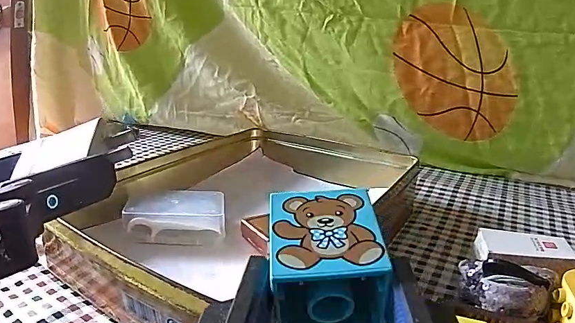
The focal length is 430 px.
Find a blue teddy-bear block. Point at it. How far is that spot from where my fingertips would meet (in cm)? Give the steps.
Where the fingertips would meet: pixel (328, 275), depth ≈ 12.9 cm
Blue teddy-bear block: pixel (329, 255), depth ≈ 10.9 cm
Forward = object depth - fingertip depth = 10.9 - 12.9 = -2.0 cm
Right of the fingertips ≈ 0.0 cm
Down from the fingertips ≈ -1.1 cm
Straight-line distance = sqrt(forward^2 + right^2 + down^2) = sqrt((-2.0)^2 + 0.0^2 + (-1.1)^2) = 2.3 cm
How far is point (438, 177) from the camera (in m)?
0.507
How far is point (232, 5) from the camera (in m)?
0.553
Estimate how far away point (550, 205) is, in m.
0.432
